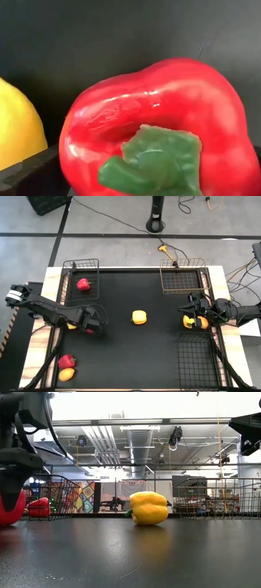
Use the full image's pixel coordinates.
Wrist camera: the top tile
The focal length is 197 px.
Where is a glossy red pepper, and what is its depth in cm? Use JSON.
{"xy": [160, 142], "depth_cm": 6.8}
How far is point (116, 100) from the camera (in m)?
0.069
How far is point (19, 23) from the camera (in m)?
0.121
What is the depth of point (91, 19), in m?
0.119
